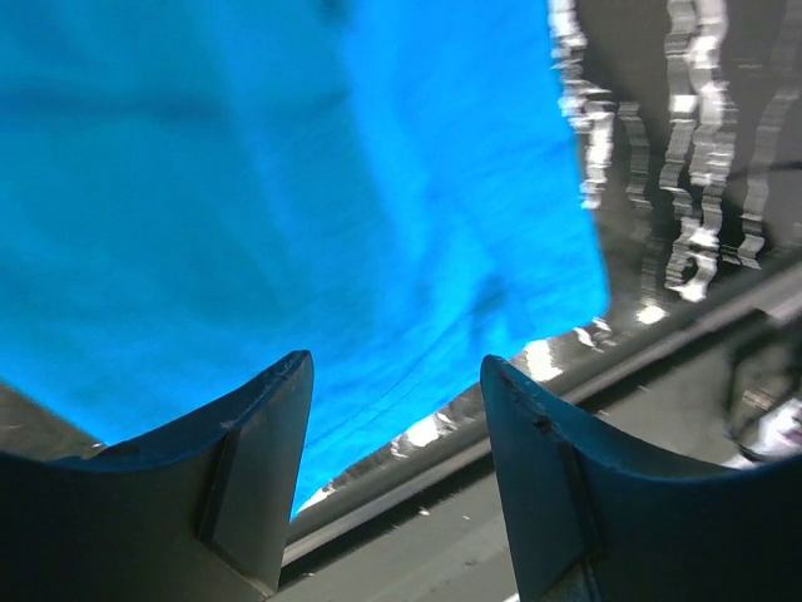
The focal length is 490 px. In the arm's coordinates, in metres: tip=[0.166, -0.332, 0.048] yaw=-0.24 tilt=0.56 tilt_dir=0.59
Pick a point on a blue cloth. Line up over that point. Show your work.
Blue cloth: at (243, 182)
Where the gripper would land: (367, 328)
Error right in the picture ≈ -0.035 m
Error up in the picture ≈ 0.053 m
Picture right, in the arm's axes = (cos(yaw), sin(yaw)) = (cos(-0.24), sin(-0.24)) = (0.971, -0.238)
Picture up, in the arm's axes = (-sin(yaw), cos(yaw)) = (0.238, 0.971)
Move = error right × picture right + error up × picture up = -0.035 × (0.971, -0.238) + 0.053 × (0.238, 0.971) = (-0.021, 0.060) m
Goal = tip + move = (0.166, -0.332) + (-0.021, 0.060) = (0.145, -0.272) m
Length of the move = √((-0.021)² + 0.060²) = 0.064 m
Lined up already (within 0.02 m)? 0.064 ≥ 0.02, so no
